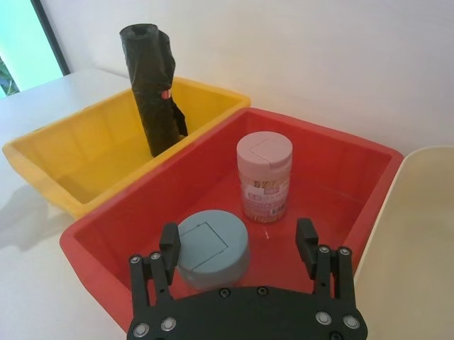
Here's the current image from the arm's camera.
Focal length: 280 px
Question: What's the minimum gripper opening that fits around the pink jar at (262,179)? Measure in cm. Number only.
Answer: 4.5

